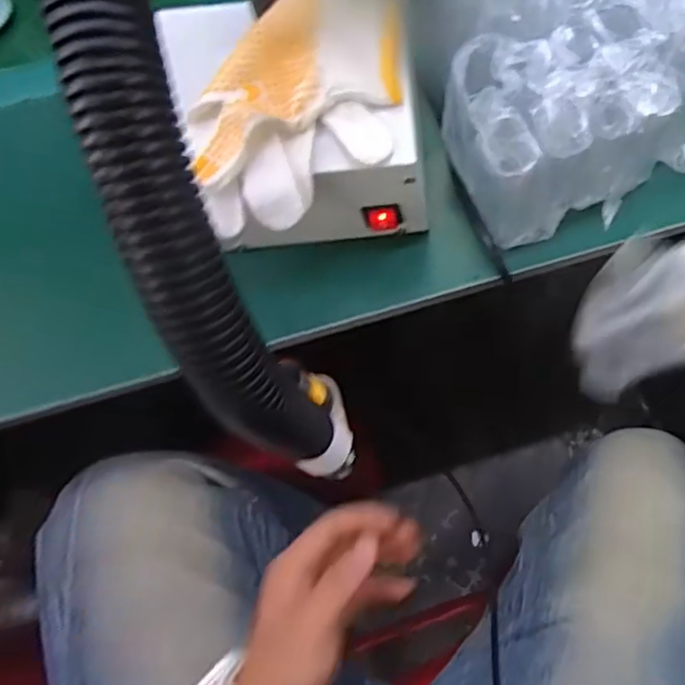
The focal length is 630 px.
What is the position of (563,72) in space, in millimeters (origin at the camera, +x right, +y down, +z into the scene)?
(136, -166, 357)

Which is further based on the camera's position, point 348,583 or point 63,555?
point 63,555

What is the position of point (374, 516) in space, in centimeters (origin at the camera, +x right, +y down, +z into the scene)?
(2.6, 11.3, 43.0)

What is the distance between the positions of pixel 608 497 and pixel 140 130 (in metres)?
0.529

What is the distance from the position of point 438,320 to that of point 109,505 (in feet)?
1.863

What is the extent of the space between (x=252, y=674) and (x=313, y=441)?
0.198m

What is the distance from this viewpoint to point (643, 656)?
0.479 metres

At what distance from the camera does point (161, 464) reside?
0.583 metres

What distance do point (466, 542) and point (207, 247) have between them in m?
0.989

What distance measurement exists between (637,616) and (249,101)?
1.580 ft

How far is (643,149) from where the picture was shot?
0.374 metres

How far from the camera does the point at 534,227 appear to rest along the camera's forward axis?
0.428 m

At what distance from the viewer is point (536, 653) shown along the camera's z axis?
1.682 ft

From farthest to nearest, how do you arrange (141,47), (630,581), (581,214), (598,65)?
(630,581), (581,214), (598,65), (141,47)

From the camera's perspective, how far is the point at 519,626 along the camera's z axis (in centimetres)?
54.3

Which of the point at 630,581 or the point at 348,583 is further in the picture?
the point at 630,581

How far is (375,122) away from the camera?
36.8cm

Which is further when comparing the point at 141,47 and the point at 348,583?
the point at 348,583

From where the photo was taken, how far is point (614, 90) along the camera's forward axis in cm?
35.0

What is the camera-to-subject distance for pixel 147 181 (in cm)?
18.9

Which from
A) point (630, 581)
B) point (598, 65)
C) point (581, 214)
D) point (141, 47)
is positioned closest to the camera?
point (141, 47)

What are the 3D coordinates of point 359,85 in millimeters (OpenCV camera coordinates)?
(12, -155, 373)

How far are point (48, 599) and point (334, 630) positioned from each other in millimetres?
263
